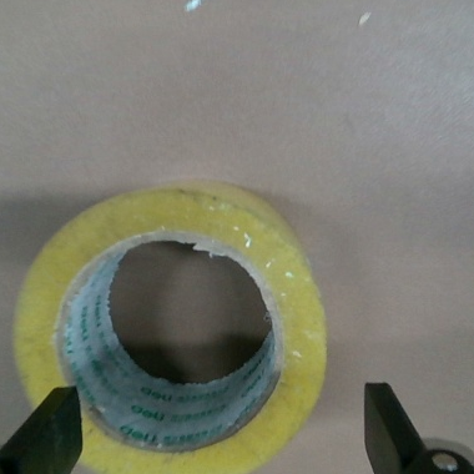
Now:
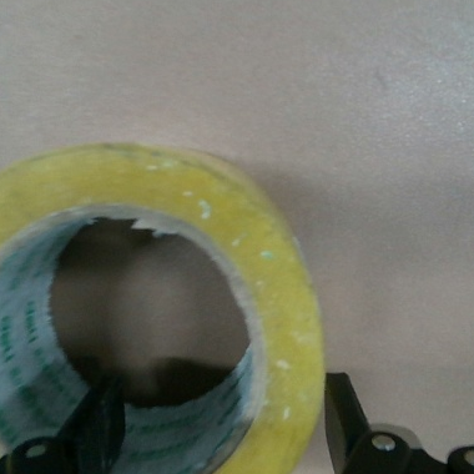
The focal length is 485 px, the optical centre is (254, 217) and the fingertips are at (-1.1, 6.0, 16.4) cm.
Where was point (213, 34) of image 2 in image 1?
[219, 91]
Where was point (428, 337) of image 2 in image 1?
[391, 323]
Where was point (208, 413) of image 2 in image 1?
[233, 388]
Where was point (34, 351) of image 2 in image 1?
[99, 333]
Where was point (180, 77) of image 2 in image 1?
[193, 125]
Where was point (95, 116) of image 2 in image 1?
[126, 155]
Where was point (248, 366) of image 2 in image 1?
[268, 353]
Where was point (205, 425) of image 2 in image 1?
[230, 397]
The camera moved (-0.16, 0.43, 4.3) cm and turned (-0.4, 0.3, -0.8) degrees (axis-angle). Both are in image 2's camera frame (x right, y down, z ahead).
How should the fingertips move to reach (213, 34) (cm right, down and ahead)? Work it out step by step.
Match in image 1: (219, 91)
Lens distortion: small
Without the rotation = (219, 91) rotated by (0.4, -0.3, 0.8) degrees = (218, 87)
Disparity in y = 87 - 34 = 53 px
Pixels from centre = 87 - 217 = -130 px
Depth = (focal length · move down - pixels from centre · move ahead) / disparity = (485 · 0.43 - (-130) · 4.3) / 53 = (208.55 - (-559)) / 53 = 767.55 / 53 = 14.5 cm
Right of the camera = (x - centre x) · depth / focal length = (213 - 254) · 14.5 / 485 = -1.2 cm
Down from the camera = (y - centre y) · depth / focal length = (34 - 217) · 14.5 / 485 = -5.5 cm
Offset = (right, down, depth) - fingertips = (-1.2, -5.5, 14.5) - (-1.1, 6.0, 16.4) = (-0.1, -11.5, -1.9) cm
Between the fingers? no
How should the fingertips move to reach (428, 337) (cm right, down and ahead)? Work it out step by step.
Match in image 1: (391, 323)
Lens distortion: small
Without the rotation = (391, 323) rotated by (0.4, -0.3, 0.8) degrees = (387, 321)
Disparity in x = 387 - 428 = -41 px
Pixels from centre = 387 - 254 = 133 px
Depth = (focal length · move right - pixels from centre · move ahead) / disparity = (485 · (-0.16) - 133 · 4.3) / (-41) = (-77.6 - 571.9) / (-41) = -649.5 / (-41) = 15.8 cm
Right of the camera = (x - centre x) · depth / focal length = (428 - 254) · 15.8 / 485 = 5.7 cm
Down from the camera = (y - centre y) · depth / focal length = (337 - 217) · 15.8 / 485 = 3.9 cm
Offset = (right, down, depth) - fingertips = (5.7, 3.9, 15.8) - (-1.1, 6.0, 16.4) = (6.8, -2.1, -0.6) cm
Between the fingers? no
